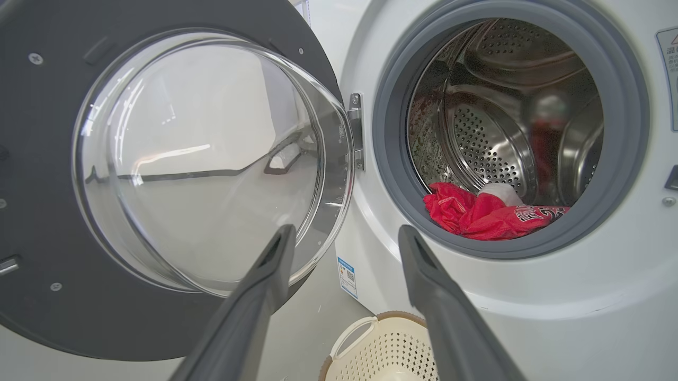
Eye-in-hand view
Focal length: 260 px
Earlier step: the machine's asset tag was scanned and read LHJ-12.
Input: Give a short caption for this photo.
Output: A gripper faces an open front-loading washing machine with red laundry inside.
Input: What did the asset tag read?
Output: The asset tag read LHJ-12.
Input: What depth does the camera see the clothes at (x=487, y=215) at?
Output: Roughly 375 mm
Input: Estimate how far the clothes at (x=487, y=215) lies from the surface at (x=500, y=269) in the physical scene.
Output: Roughly 78 mm
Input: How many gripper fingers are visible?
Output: There are two gripper fingers.
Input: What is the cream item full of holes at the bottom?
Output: A plastic basket
